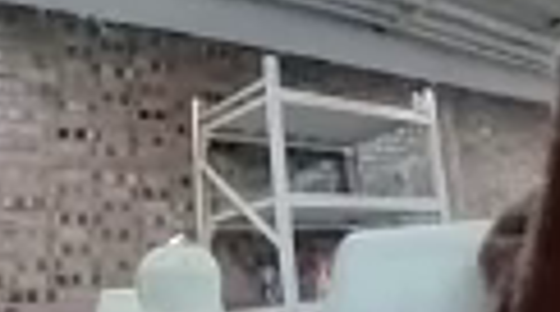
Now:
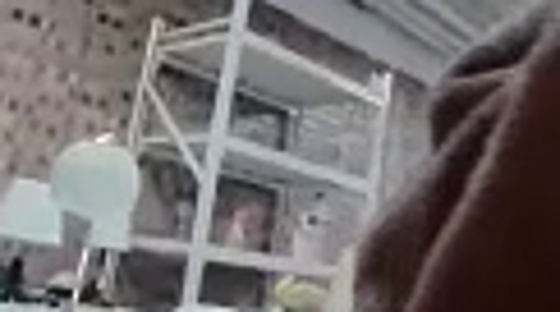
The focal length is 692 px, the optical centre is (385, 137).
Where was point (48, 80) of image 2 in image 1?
[108, 187]
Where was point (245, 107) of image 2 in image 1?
[301, 161]
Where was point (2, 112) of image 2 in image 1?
[73, 229]
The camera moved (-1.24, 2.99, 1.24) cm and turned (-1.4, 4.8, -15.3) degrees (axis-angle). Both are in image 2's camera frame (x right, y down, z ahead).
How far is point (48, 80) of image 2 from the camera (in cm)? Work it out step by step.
Same point in image 1: (108, 187)
Lens distortion: too large to triangulate
Depth by eye ~ 262.7 cm
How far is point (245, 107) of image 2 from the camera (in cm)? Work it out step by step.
Same point in image 1: (301, 161)
Lens distortion: small
Corrected for the turn = (301, 161) rotated by (1.4, -4.8, 15.3) degrees = (241, 113)
Parallax in y = 113 - 107 = 6 px, too small to triangulate
Depth by eye ~ 340.0 cm
